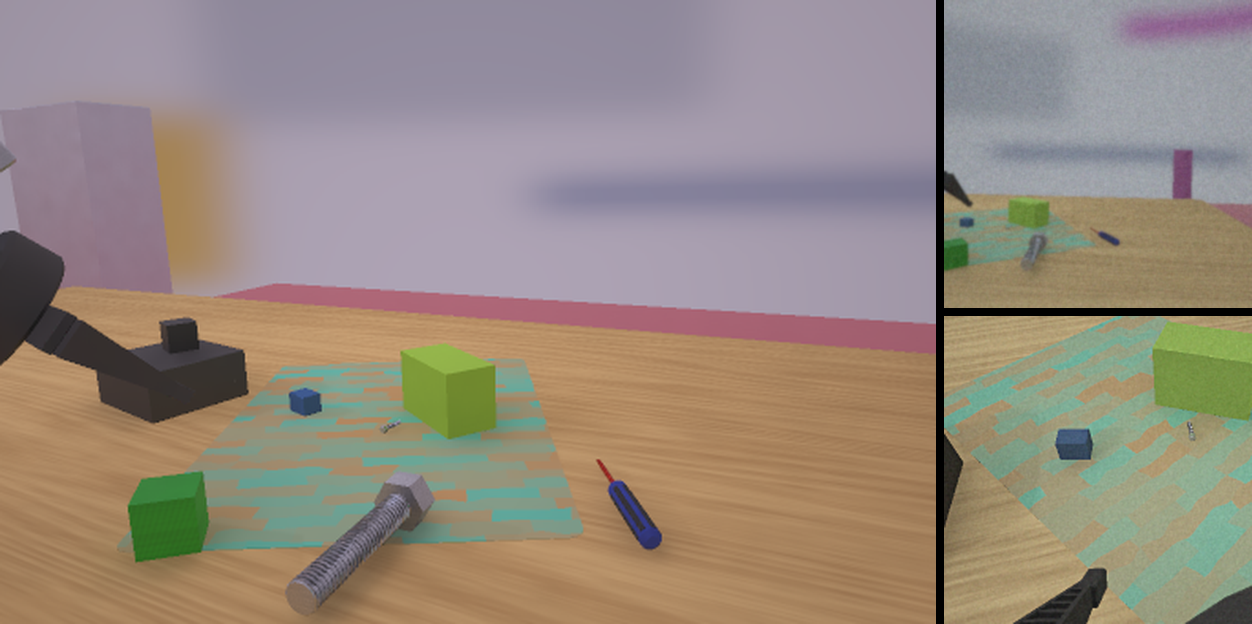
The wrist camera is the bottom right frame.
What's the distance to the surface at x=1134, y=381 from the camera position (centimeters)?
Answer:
40.4 cm
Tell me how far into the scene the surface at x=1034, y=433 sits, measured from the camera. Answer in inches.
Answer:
14.4 in
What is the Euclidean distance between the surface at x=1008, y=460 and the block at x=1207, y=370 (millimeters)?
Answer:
191 mm
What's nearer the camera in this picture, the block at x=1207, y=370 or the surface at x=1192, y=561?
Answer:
The surface at x=1192, y=561
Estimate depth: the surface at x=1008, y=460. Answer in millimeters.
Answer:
344 mm
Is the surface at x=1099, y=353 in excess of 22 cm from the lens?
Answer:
Yes
